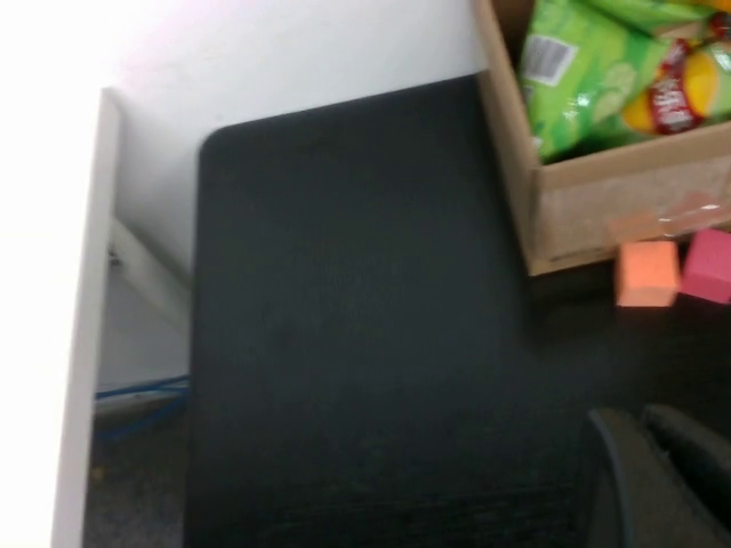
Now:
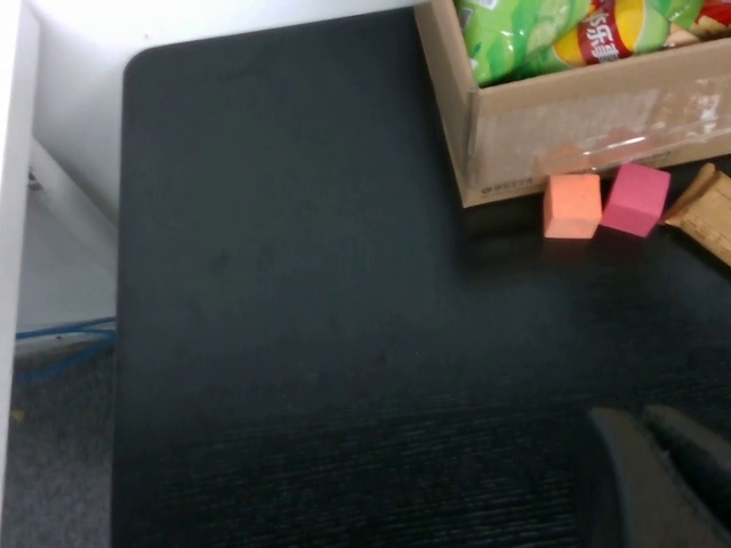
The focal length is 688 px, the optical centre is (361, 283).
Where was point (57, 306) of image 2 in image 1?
[136, 367]
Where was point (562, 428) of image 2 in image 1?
hidden
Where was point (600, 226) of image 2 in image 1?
[679, 294]
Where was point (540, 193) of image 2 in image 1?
[612, 260]
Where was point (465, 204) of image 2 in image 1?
[532, 273]
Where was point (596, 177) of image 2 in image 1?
[671, 244]
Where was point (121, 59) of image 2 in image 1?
[195, 141]
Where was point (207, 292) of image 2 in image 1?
[274, 365]
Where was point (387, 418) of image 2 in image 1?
[457, 498]
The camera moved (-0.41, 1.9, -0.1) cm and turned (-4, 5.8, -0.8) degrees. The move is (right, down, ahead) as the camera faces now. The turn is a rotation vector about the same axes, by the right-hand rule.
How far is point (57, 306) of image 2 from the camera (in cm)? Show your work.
Same point in image 1: (136, 367)
Lens distortion: small
With the camera's turn undone = (136, 367) rotated by (4, -5.8, 0.8) degrees = (57, 317)
Parallax in y = 317 − 306 = 11 px
Pixels from centre = 317 − 283 = 34 px
Depth = (focal length × move down − pixels from centre × move ahead) / parallax = (688 × 1.9 − 34 × (-0.1)) / 11 = (1307.2 − (-3.4)) / 11 = 1310.6 / 11 = 119.1 cm
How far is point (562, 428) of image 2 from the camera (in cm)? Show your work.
Same point in image 1: hidden, so can't triangulate
Depth ≈ 47.6 cm
